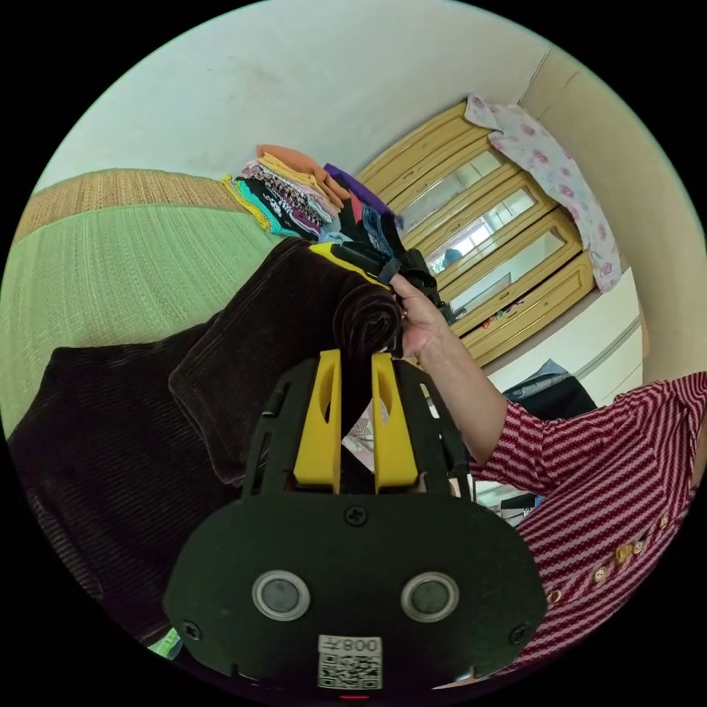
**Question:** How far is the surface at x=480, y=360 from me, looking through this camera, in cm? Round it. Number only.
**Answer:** 147

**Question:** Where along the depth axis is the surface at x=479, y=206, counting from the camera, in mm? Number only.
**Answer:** 1040

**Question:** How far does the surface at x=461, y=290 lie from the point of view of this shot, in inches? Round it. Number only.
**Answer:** 53

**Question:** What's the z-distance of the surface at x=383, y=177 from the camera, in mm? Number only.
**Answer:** 1102

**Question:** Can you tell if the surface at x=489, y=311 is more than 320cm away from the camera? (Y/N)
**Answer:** N

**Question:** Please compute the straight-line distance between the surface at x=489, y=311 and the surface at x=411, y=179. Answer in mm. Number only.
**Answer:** 1073

